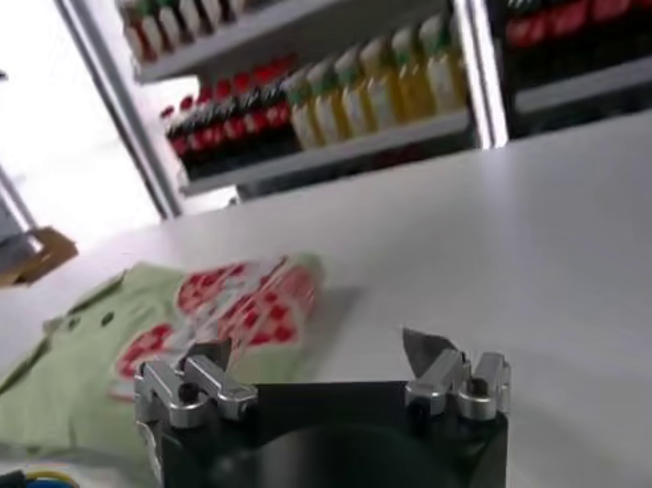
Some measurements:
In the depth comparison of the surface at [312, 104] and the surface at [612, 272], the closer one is the surface at [612, 272].
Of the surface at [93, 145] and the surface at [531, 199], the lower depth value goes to the surface at [531, 199].
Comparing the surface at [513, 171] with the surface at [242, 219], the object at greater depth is the surface at [242, 219].
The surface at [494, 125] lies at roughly 92.1cm from the camera.
